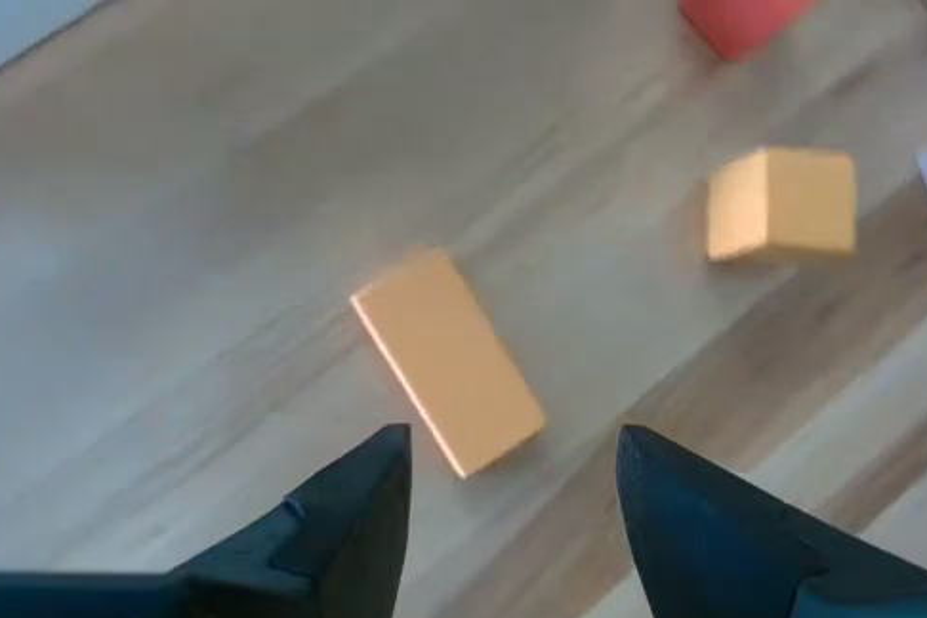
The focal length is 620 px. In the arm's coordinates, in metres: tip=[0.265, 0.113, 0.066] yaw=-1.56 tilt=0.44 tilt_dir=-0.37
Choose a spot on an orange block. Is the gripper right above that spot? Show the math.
Orange block: at (447, 359)
Spot straight below the gripper: (463, 430)
Gap right in the image ≈ -0.005 m
Gap up in the image ≈ 0.020 m
Image right, in the arm's axes = (cos(yaw), sin(yaw)) = (cos(-1.56), sin(-1.56)) = (0.011, -1.000)
Image up, in the arm's axes = (-sin(yaw), cos(yaw)) = (1.000, 0.011)
Move = gap right * image right + gap up * image up = -0.005 * (0.011, -1.000) + 0.020 * (1.000, 0.011) = (0.020, 0.005) m
New position = tip + move = (0.265, 0.113) + (0.020, 0.005) = (0.285, 0.118) m
Distance to move = sqrt(0.020^2 + 0.005^2) = 0.021 m
Lined up (within 0.02 m)? 0.021 >= 0.02, so no
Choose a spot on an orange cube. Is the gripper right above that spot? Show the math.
Orange cube: at (777, 203)
Spot straight below the gripper: (463, 430)
Gap right in the image ≈ 0.091 m
Gap up in the image ≈ 0.066 m
Image right, in the arm's axes = (cos(yaw), sin(yaw)) = (cos(-1.56), sin(-1.56)) = (0.011, -1.000)
Image up, in the arm's axes = (-sin(yaw), cos(yaw)) = (1.000, 0.011)
Move = gap right * image right + gap up * image up = 0.091 * (0.011, -1.000) + 0.066 * (1.000, 0.011) = (0.067, -0.090) m
New position = tip + move = (0.265, 0.113) + (0.067, -0.090) = (0.332, 0.023) m
Distance to move = sqrt(0.067^2 + (-0.090)^2) = 0.112 m
Lined up (within 0.02 m)? 0.112 >= 0.02, so no
